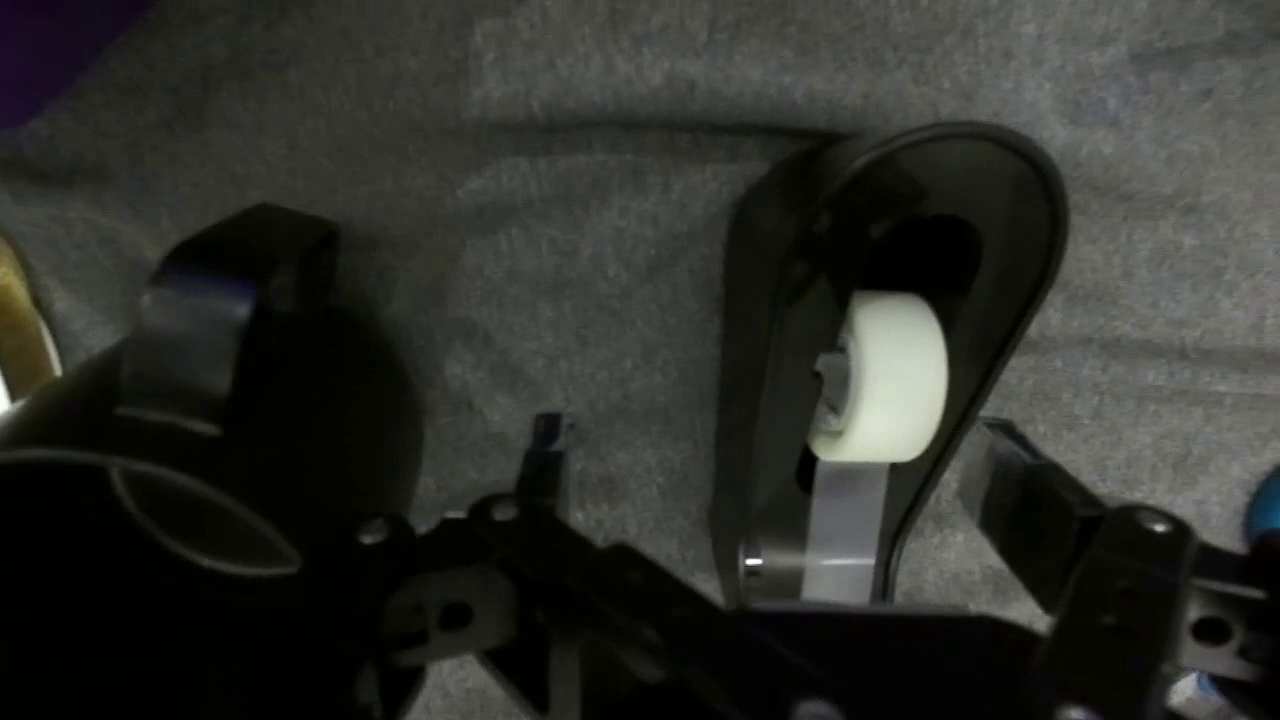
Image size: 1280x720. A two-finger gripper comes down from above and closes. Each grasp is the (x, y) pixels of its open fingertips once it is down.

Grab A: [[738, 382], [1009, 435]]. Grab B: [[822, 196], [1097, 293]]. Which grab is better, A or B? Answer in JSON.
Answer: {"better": "A", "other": "misses"}

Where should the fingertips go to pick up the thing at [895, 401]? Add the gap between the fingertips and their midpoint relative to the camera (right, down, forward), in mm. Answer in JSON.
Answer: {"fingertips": [[792, 393], [968, 414]], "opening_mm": 44, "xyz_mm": [58, 10, 176]}

